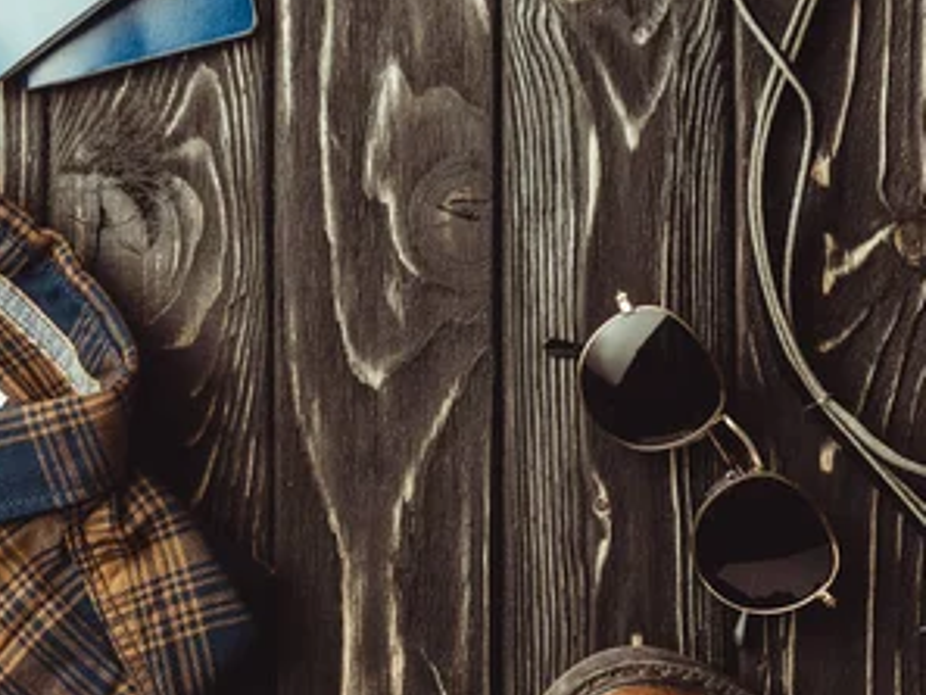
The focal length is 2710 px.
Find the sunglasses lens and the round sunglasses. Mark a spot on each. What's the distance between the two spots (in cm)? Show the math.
Sunglasses lens: pixel (765, 546), depth ~ 97.3 cm
Round sunglasses: pixel (749, 497), depth ~ 97.0 cm
Gap in the image plane ~ 1.9 cm
Depth gap = 97.3 - 97.0 = 0.3 cm
Straight-line distance = sqrt(gap in the image plane**2 + depth gap**2) = sqrt(1.9**2 + 0.3**2) = 1.9 cm
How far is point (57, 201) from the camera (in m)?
1.009
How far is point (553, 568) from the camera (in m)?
1.000
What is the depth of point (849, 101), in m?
0.997
